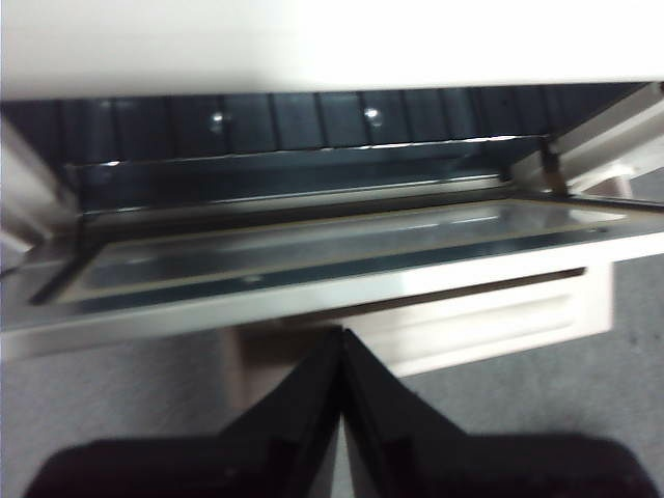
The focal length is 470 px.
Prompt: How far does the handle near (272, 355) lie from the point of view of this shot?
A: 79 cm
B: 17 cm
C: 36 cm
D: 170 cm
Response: B: 17 cm

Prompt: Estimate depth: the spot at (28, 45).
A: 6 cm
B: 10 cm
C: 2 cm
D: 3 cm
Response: B: 10 cm

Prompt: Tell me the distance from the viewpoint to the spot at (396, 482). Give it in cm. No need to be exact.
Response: 6 cm

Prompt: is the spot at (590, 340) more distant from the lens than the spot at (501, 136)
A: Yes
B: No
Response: A: Yes

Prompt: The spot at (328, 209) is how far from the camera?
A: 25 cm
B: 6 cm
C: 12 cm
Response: A: 25 cm

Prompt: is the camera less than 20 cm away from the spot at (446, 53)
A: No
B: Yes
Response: B: Yes

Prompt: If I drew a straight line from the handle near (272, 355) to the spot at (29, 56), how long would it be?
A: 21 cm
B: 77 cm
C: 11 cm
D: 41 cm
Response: C: 11 cm

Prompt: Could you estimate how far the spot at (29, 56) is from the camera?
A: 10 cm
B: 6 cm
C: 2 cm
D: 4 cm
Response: A: 10 cm

